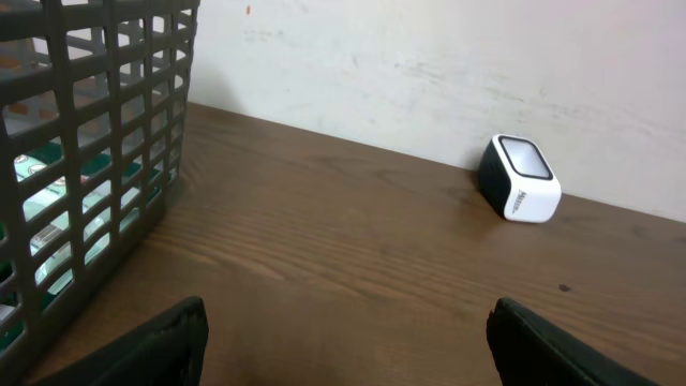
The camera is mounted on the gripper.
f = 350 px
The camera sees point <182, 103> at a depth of 30.5 centimeters.
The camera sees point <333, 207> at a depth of 43.1 centimeters.
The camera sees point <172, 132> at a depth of 30.6 centimeters.
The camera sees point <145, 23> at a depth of 21.0 centimeters.
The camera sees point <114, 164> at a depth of 22.6 centimeters.
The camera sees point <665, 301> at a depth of 42.1 centimeters.
